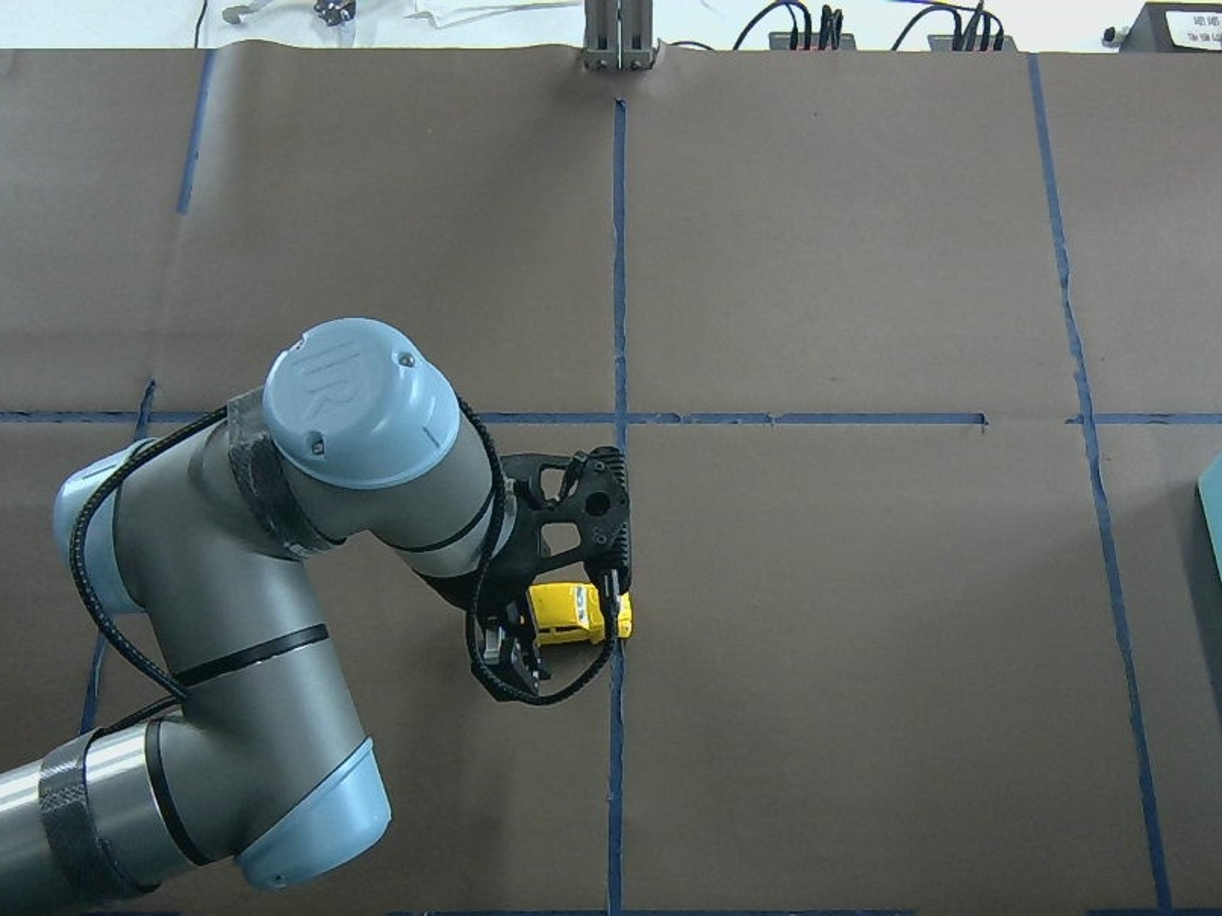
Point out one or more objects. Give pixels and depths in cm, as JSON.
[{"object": "aluminium frame post", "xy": [618, 35], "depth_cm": 99.0}]
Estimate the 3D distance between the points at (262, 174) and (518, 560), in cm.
59.6
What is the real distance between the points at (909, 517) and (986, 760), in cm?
20.1
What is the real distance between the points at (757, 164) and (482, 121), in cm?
26.7
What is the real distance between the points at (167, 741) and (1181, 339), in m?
0.87
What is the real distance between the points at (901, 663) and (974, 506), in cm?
15.0
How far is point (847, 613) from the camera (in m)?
0.84
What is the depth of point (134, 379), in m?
0.90
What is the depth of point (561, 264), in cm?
95.3
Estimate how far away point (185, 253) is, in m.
0.95
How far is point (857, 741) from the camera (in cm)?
79.9
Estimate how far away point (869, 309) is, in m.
0.94
